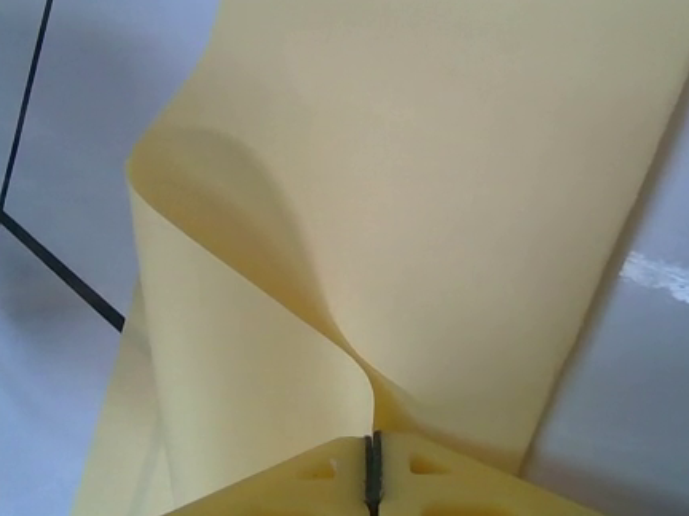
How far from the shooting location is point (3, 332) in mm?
188

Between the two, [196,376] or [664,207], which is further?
[196,376]

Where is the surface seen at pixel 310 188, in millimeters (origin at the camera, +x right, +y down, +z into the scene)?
(-6, -12, 111)

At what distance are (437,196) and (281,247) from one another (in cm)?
3.3

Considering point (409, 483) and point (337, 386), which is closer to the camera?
point (409, 483)

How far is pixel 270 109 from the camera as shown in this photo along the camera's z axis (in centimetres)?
11.8

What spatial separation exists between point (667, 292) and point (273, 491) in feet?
0.172

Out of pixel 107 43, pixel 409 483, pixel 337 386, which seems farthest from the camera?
pixel 107 43

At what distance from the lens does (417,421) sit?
0.095 m

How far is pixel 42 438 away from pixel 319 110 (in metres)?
0.122

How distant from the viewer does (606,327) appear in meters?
0.079

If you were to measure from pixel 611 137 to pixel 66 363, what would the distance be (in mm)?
142

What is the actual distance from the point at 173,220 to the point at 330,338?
48 mm

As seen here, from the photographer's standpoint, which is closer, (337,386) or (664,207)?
(664,207)

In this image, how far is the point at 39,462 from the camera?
0.171m

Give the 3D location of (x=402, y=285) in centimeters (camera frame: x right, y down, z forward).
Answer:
(0.9, 0.4, 9.7)

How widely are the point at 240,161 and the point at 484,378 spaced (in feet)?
0.208

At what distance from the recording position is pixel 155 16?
146mm

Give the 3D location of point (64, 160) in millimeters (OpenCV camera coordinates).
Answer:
(-75, -26, 170)

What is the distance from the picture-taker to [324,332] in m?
0.106

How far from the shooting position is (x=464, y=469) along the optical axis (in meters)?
0.078

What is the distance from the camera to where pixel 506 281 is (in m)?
0.087

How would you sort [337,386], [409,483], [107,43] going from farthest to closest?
1. [107,43]
2. [337,386]
3. [409,483]
